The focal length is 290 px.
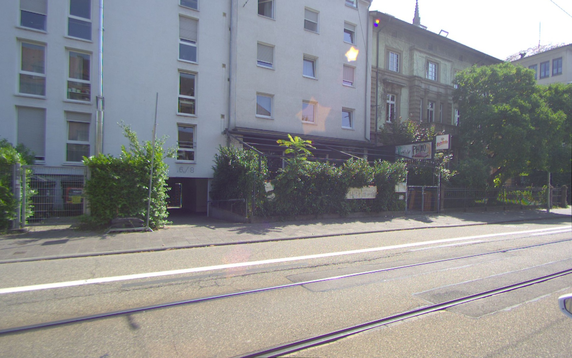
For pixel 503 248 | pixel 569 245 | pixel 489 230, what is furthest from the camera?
pixel 489 230

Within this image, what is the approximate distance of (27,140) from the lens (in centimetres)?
1242

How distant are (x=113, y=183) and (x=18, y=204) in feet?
7.78

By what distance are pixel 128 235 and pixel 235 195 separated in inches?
189

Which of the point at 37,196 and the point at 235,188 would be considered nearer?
the point at 37,196

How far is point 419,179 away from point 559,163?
10198 mm

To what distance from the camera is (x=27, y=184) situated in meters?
8.78

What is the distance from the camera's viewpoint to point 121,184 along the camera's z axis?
8839 millimetres

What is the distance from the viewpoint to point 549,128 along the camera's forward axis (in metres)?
17.4

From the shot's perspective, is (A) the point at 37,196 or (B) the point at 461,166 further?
(B) the point at 461,166

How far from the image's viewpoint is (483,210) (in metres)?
17.1

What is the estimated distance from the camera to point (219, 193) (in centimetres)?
1421

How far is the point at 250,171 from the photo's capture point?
435 inches

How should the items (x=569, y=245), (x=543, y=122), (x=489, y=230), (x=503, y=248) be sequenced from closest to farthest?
(x=503, y=248) → (x=569, y=245) → (x=489, y=230) → (x=543, y=122)

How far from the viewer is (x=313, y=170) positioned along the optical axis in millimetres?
12157

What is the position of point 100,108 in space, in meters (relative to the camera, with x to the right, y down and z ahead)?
(-8.65, -3.20, 13.51)

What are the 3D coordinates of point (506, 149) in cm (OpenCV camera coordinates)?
(1298, -179, 1742)

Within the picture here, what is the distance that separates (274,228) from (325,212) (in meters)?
3.31

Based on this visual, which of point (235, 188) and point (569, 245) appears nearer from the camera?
point (569, 245)

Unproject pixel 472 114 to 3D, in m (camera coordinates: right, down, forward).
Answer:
(12.30, -4.27, 19.56)

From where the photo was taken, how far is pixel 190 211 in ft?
60.9

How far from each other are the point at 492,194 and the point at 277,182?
19.8m

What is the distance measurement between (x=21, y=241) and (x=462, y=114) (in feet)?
79.0
